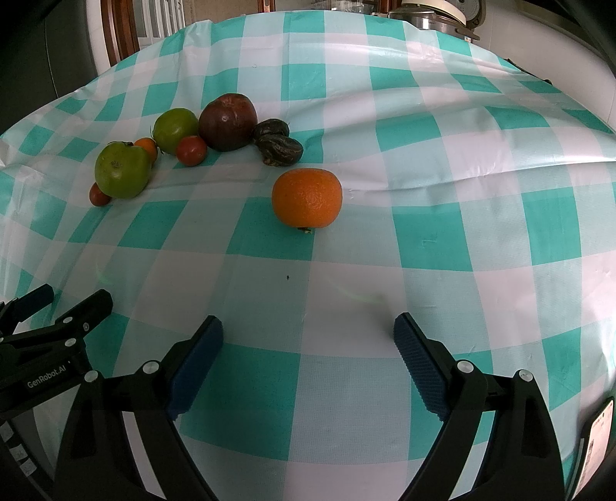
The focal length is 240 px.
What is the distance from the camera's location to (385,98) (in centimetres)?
18.3

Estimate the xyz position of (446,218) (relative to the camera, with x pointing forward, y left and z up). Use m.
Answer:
(0.138, -0.095, 0.025)

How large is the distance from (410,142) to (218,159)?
0.547 ft

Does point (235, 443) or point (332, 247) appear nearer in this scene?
point (235, 443)

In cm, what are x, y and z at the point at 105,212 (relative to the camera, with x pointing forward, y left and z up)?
(16.6, 19.3, 4.3)

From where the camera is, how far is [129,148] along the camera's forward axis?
0.481ft

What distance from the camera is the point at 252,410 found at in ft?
0.266

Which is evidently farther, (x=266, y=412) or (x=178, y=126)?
(x=178, y=126)

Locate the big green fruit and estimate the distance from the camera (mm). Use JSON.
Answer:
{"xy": [122, 170], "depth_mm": 142}

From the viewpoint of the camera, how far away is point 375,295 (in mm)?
112

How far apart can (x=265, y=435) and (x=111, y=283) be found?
13.3cm

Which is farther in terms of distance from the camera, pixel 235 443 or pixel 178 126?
pixel 178 126

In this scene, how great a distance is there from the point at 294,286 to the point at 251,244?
37 millimetres

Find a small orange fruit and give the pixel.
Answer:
[147,147]

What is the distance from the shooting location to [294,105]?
21.8cm

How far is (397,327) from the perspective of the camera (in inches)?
3.74

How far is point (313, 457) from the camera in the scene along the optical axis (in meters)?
0.069

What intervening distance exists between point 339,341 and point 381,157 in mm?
135

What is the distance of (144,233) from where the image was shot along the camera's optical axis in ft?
0.473
